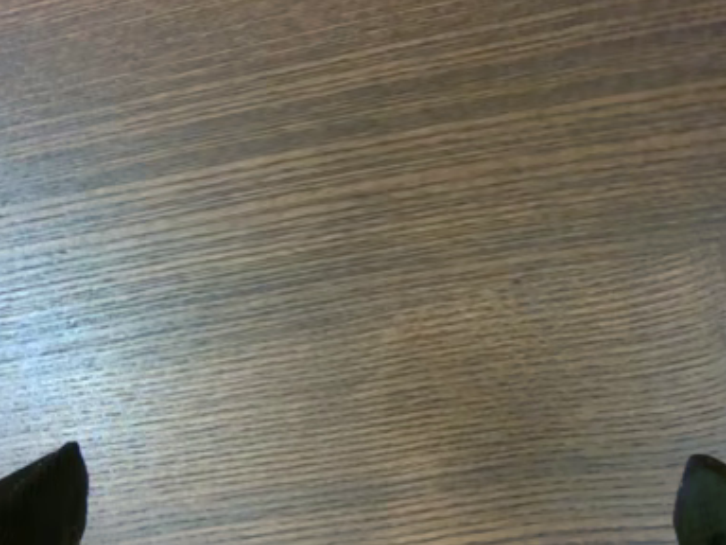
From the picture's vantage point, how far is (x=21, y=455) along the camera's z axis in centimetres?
18.0

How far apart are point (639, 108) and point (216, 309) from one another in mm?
130

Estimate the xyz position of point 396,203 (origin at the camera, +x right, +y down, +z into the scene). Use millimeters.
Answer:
(9, -19, 171)

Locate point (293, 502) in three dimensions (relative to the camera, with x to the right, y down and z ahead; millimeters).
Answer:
(-19, 63, 170)

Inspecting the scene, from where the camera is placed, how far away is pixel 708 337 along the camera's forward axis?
15.9cm

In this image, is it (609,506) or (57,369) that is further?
(57,369)

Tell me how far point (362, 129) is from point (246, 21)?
4.8cm

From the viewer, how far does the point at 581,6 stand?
167 millimetres

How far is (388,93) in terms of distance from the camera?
0.567 feet

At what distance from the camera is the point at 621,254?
0.163 meters

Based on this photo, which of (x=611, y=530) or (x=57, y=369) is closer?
(x=611, y=530)

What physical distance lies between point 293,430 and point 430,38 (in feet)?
0.382

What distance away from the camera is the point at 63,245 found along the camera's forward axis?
0.182 metres

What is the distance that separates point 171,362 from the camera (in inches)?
6.95

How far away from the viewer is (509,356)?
16.5cm

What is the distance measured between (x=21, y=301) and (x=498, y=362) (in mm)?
139

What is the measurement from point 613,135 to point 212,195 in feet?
0.372

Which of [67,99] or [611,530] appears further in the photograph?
[67,99]

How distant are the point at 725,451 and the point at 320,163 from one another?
13.3 centimetres

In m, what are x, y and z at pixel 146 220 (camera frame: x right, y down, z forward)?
(-0.063, -0.015, 0.179)

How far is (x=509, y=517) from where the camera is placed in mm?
163
